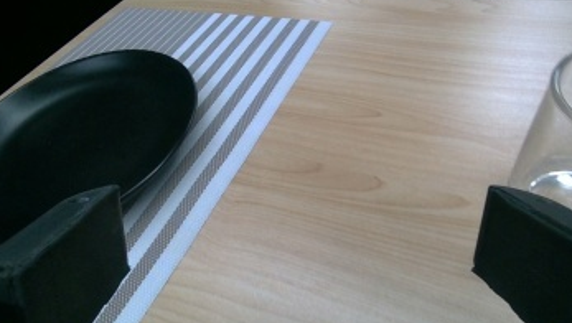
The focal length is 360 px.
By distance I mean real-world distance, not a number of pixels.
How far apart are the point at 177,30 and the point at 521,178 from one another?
1.228 ft

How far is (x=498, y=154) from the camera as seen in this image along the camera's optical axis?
0.235m

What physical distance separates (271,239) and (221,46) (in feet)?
0.777

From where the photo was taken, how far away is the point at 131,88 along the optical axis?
1.081ft

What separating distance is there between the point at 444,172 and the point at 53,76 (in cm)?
35.3

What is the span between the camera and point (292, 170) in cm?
25.1

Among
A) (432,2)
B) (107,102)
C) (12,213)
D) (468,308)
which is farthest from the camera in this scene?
(432,2)

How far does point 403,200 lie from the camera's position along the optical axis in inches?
8.78

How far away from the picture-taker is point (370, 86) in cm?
29.8

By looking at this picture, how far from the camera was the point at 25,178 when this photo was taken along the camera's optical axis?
10.92 inches

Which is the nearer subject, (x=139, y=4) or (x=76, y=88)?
(x=76, y=88)

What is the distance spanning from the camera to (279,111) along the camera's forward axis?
295 mm

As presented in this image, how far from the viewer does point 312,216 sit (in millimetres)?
224

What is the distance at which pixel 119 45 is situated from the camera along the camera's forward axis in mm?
415

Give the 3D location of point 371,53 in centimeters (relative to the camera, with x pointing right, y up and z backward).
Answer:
(7.6, 9.6, -32.7)

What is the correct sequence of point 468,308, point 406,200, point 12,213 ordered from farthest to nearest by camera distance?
point 12,213
point 406,200
point 468,308

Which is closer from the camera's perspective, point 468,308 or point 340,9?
point 468,308

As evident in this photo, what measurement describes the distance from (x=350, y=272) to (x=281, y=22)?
0.944 ft

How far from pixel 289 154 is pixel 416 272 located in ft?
0.383

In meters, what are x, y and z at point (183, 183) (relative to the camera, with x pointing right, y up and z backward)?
(-0.075, -0.016, -0.258)

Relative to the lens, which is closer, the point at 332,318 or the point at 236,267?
the point at 332,318

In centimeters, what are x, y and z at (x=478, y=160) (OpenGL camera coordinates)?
(12.3, 0.0, -23.4)

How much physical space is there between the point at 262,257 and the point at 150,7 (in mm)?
403
